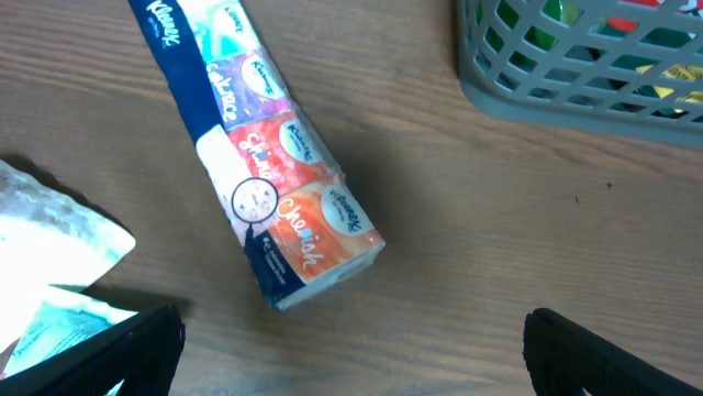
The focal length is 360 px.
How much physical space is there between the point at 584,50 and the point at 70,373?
29.1 centimetres

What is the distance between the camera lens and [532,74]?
254 millimetres

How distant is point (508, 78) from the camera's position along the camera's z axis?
28.0 cm

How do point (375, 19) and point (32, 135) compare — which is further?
point (375, 19)

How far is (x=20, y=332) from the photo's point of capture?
212 millimetres

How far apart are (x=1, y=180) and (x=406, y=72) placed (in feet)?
1.01

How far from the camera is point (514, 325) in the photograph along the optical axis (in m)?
0.26

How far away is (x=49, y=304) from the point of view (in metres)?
0.21

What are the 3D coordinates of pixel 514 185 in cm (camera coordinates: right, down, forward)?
(13.5, -1.1, 29.9)

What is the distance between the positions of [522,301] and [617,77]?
0.560ft

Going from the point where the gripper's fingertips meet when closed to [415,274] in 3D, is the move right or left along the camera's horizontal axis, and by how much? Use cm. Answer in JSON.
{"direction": "right", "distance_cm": 4.6}

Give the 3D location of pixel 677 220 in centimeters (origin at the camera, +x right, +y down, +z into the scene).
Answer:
(28.1, 1.9, 30.6)

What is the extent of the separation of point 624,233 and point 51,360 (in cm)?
36.3

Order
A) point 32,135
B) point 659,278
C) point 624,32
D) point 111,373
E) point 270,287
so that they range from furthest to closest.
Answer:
point 659,278
point 32,135
point 624,32
point 270,287
point 111,373

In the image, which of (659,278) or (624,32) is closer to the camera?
(624,32)

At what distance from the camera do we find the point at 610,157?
0.32m

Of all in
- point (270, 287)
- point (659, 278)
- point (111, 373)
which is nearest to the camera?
point (111, 373)

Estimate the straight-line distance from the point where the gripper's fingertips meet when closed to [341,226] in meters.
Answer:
0.11

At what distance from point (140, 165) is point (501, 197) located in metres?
0.28

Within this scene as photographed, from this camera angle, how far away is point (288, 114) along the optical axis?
23.2cm

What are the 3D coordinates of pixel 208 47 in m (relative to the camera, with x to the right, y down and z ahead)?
(-0.099, -0.102, 0.240)

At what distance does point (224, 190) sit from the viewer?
20.8cm

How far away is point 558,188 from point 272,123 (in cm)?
24.2

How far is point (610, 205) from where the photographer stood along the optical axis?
303mm

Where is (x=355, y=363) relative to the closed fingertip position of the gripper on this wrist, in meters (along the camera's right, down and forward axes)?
(0.002, 0.075, 0.138)

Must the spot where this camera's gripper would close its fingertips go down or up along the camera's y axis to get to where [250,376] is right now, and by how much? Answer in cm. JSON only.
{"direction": "down", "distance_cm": 7.8}

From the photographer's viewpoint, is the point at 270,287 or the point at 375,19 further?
the point at 375,19
